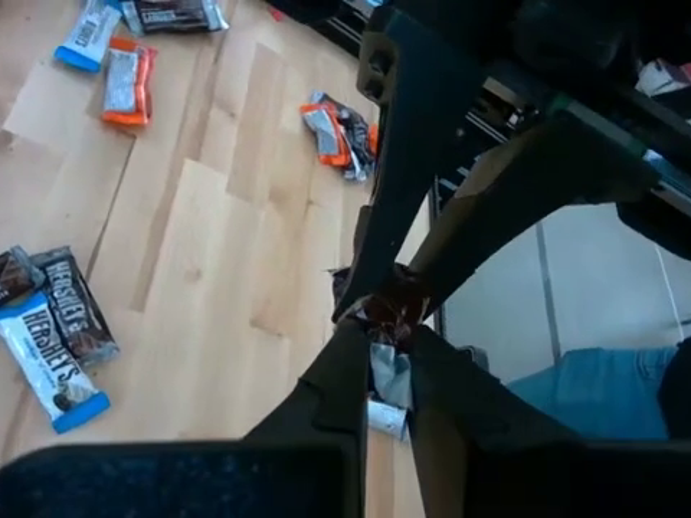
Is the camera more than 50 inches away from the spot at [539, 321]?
Yes.
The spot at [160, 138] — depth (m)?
~0.418 meters.
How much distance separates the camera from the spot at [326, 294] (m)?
~0.470 meters.
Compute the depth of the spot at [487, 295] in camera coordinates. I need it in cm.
~212.6 centimeters.
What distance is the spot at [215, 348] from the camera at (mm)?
~380 millimeters.
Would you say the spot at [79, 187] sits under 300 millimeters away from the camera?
No.
